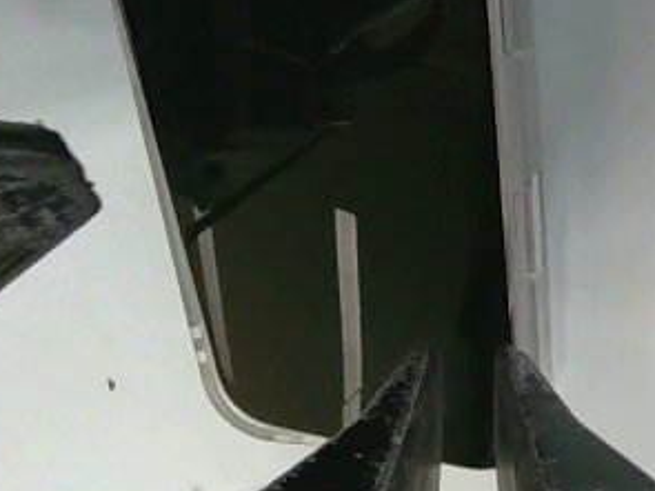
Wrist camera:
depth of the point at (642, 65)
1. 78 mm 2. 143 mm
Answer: 2.
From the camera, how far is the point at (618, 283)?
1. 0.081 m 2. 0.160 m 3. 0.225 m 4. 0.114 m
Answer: 2.
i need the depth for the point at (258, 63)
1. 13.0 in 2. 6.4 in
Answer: 2.
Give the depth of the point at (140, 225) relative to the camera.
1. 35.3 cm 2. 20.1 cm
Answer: 2.
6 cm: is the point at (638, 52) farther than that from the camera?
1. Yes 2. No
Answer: 1.
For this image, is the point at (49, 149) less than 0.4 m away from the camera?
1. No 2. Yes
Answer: 2.
